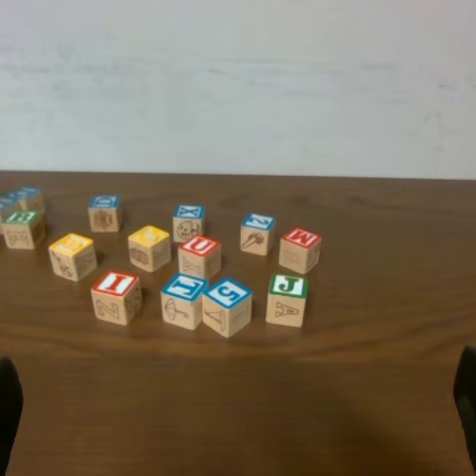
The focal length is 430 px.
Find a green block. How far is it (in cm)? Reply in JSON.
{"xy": [287, 284], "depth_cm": 34.7}
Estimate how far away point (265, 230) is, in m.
0.43
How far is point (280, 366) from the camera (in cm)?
31.3
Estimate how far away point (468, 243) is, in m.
0.47
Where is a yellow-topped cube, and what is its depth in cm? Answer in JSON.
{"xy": [148, 242], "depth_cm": 40.0}
